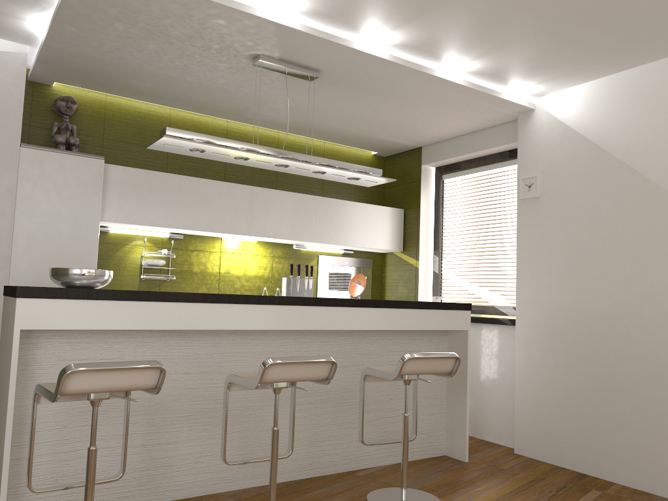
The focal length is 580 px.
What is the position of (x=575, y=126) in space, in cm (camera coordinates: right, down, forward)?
(176, -91, 423)

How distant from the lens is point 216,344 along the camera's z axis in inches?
132

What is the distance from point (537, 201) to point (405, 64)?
60.3 inches

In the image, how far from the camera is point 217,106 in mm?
4755

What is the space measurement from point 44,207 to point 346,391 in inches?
93.7

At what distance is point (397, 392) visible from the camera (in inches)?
161

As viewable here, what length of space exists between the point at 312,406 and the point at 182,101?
8.63 feet

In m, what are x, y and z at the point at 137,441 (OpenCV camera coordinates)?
(-1.04, 1.02, 3.07)

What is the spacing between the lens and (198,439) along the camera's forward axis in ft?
10.7

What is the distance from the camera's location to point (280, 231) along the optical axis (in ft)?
16.6

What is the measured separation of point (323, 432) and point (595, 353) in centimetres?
193

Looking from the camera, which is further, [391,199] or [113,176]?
[391,199]

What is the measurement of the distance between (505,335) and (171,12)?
11.2 ft

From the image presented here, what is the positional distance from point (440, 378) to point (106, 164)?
116 inches

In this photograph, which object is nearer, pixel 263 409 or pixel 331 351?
pixel 263 409

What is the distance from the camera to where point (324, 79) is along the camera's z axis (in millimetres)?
4084

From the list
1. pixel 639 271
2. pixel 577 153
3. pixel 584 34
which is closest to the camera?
pixel 584 34

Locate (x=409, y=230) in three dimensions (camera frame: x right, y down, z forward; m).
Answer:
(0.76, -0.20, 5.81)

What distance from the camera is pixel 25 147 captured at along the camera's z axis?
12.7 feet

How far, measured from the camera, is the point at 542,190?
442 centimetres

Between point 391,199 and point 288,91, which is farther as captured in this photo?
point 391,199

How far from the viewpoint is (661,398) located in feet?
11.7

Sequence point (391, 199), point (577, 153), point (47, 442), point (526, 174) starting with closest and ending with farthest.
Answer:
point (47, 442) → point (577, 153) → point (526, 174) → point (391, 199)
